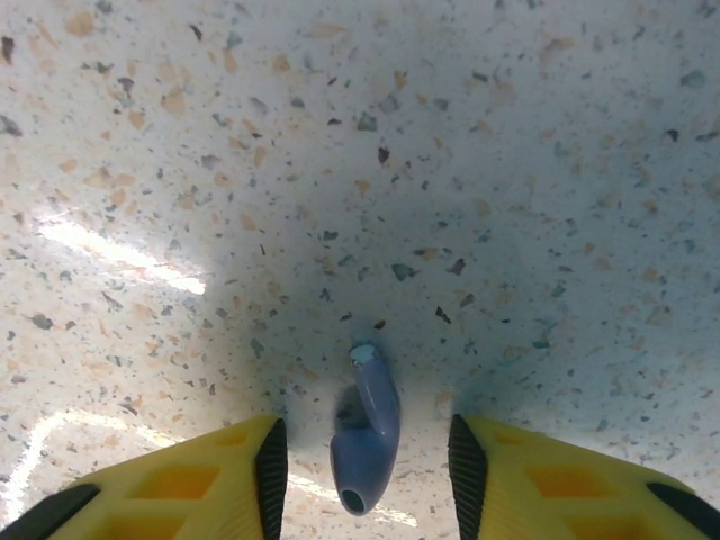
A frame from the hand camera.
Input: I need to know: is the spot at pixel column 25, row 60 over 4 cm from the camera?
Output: Yes.
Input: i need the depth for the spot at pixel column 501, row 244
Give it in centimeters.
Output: 7.9 cm.
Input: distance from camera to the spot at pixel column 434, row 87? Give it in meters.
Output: 0.068 m.
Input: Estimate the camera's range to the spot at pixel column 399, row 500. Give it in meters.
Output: 0.104 m.
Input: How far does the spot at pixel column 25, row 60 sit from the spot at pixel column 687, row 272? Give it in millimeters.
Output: 117 mm.
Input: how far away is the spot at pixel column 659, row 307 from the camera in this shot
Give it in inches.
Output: 3.3 in.
